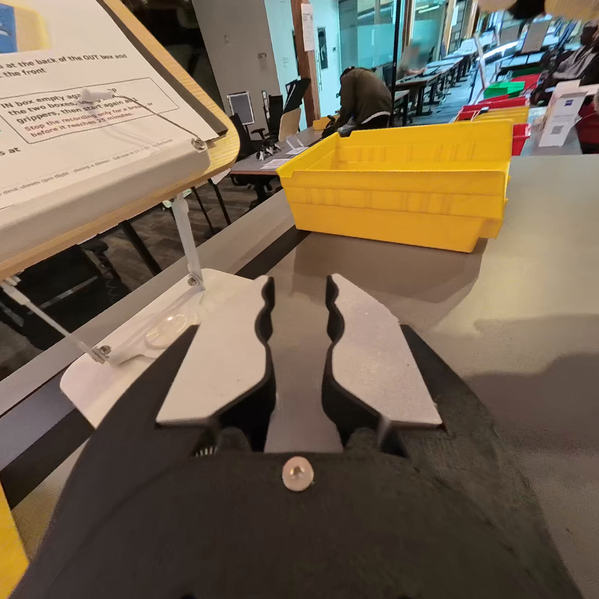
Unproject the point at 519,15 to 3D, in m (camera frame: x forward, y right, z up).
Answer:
(0.201, 0.176, 0.227)

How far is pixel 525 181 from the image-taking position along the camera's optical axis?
1.422 ft

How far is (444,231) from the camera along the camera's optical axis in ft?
1.024

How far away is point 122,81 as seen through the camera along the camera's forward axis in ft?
0.742

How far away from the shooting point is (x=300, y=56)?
356.0 centimetres

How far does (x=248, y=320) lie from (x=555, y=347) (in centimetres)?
26.8

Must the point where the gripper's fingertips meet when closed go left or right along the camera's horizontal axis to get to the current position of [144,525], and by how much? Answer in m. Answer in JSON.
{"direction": "left", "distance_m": 0.027}

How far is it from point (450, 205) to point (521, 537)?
0.313 metres

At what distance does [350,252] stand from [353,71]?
3069mm

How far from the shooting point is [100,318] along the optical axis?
363mm

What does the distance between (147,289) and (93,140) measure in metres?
0.241

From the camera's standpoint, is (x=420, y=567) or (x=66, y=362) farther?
(x=66, y=362)

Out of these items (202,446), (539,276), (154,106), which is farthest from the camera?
(539,276)

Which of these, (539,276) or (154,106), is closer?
(154,106)

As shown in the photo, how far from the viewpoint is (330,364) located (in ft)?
0.253

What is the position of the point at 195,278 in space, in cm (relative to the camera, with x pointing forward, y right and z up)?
(34.3, -14.1, 2.9)

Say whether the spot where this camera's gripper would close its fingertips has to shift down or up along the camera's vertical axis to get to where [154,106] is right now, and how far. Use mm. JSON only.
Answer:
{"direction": "up", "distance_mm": 167}

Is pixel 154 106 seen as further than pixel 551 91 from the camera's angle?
No

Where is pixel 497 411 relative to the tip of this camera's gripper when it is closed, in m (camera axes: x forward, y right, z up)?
(0.044, 0.147, -0.094)

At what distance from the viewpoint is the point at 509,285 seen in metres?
0.271

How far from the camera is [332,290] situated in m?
0.116

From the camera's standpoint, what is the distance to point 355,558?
3.9 cm

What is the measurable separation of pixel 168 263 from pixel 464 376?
10.102ft

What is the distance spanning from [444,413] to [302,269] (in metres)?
0.308

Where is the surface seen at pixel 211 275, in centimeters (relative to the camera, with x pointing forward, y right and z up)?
(38.6, -13.5, 3.7)

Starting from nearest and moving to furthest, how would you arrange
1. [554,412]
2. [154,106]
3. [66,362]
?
[554,412]
[154,106]
[66,362]

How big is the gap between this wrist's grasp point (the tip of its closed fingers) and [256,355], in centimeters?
7.0
